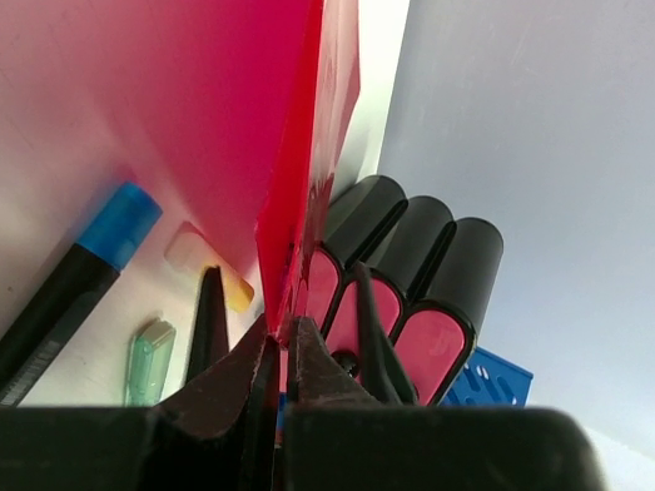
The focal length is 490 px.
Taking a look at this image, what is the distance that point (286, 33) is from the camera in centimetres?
27.6

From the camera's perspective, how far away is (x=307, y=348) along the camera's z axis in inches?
4.37

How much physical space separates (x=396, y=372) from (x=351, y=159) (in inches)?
13.34

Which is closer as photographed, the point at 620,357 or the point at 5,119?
the point at 5,119

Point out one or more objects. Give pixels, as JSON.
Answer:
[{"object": "thin red sheet", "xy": [302, 153]}]

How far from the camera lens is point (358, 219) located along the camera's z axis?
19.53 inches

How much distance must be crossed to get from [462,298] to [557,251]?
0.982 ft

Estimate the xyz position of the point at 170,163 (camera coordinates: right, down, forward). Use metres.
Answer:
(-0.073, -0.038, 0.228)

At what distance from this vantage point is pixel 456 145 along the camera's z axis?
0.597 metres

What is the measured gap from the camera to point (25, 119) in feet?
0.485

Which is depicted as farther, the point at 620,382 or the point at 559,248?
the point at 620,382

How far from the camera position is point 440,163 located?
2.077 ft

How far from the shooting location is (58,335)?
0.182m

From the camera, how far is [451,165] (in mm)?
627

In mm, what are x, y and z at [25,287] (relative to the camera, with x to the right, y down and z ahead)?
(-112, 15, 175)

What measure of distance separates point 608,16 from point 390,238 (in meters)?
0.250

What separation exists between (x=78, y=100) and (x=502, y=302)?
0.754 metres

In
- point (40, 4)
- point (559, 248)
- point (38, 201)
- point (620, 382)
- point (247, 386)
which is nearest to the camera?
point (247, 386)
